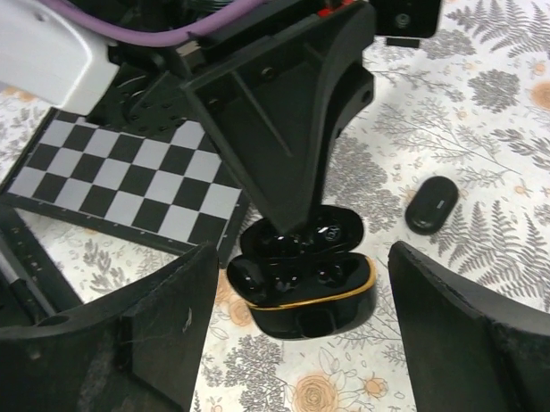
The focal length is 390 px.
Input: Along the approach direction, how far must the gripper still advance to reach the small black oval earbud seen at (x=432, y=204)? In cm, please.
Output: 16.1
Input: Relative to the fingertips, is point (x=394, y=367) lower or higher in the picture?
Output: lower
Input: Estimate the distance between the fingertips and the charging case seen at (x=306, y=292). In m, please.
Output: 0.017
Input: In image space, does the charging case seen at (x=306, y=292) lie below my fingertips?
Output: yes
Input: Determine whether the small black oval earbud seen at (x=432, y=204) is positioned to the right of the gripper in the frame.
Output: yes
